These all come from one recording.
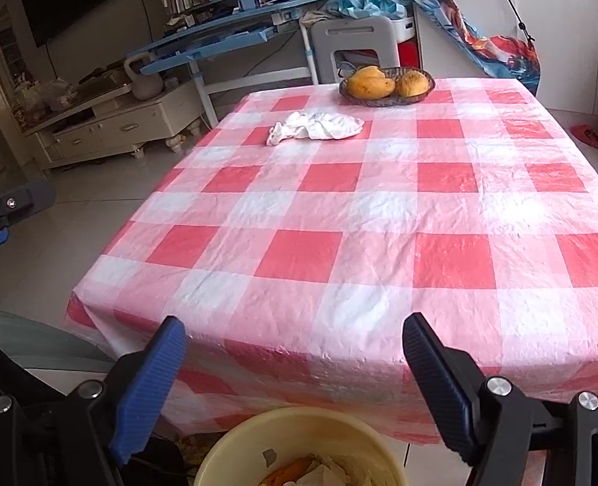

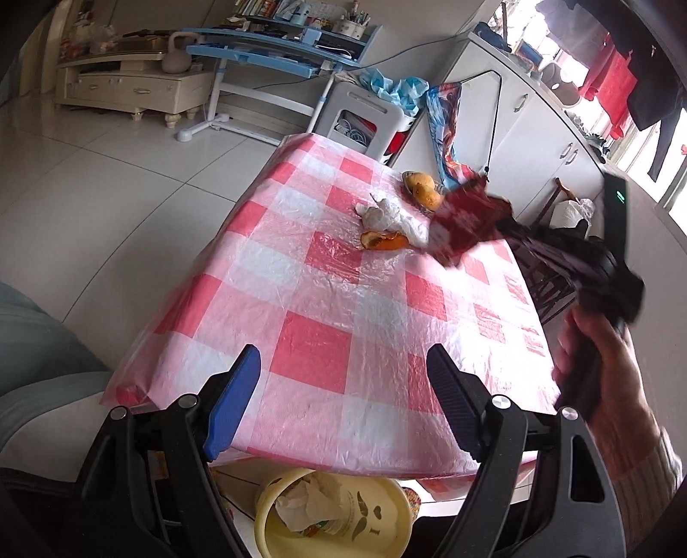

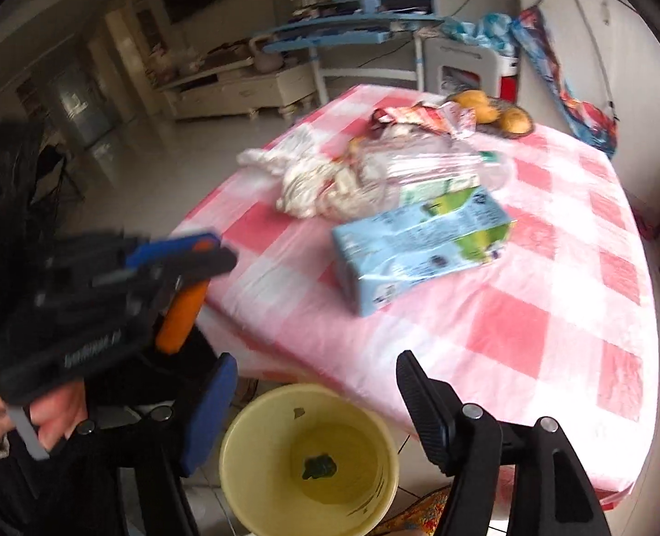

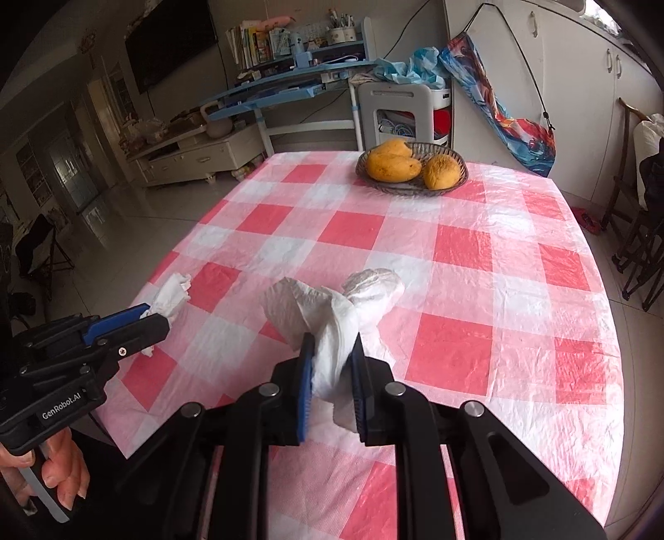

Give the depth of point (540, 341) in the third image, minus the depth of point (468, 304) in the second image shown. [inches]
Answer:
-6.4 in
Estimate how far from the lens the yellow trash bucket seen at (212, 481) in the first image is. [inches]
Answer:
11.3 in
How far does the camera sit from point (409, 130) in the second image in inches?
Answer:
42.4 in
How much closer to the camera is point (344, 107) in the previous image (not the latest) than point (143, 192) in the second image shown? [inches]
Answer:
12.1 in
